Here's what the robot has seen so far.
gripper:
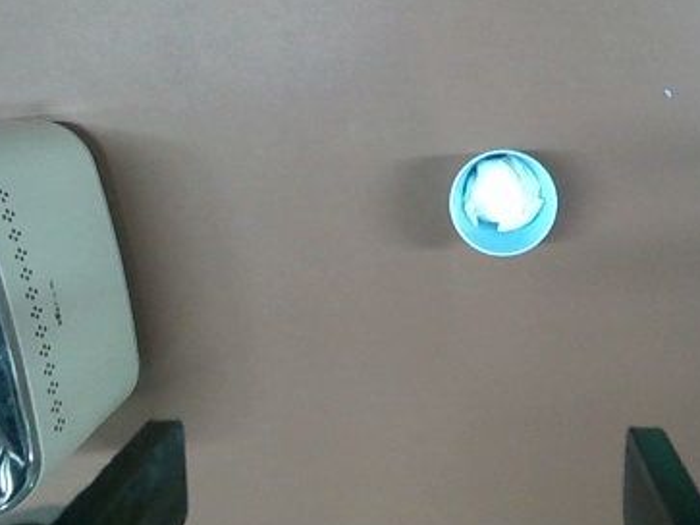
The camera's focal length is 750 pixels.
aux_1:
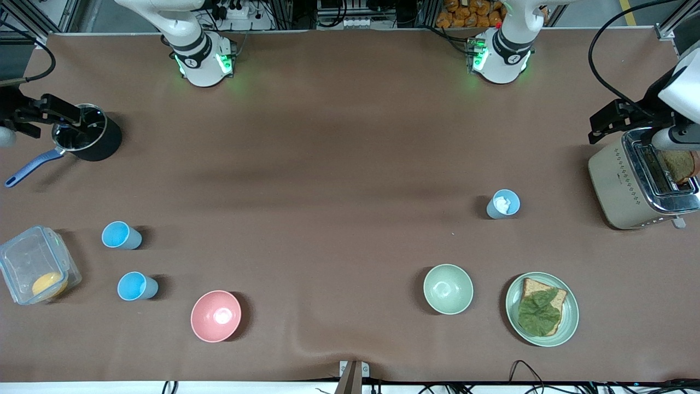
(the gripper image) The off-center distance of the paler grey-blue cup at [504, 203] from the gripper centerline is 5.0 centimeters right.
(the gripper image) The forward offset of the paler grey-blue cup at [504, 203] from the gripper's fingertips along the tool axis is 44.1 centimeters.
